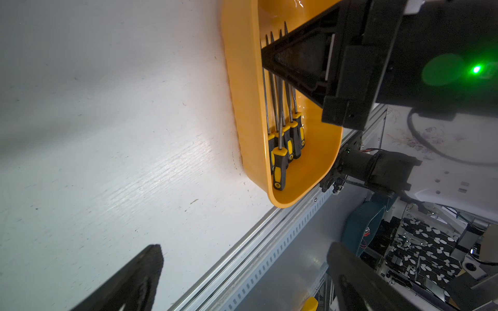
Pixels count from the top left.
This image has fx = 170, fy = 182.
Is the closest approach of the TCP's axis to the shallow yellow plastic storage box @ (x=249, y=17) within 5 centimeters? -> no
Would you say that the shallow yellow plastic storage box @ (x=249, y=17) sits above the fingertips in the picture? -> yes
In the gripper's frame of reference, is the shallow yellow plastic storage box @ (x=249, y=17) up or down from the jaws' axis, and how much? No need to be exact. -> up: 4 inches
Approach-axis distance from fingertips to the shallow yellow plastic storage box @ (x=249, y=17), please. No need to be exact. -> approximately 4 inches
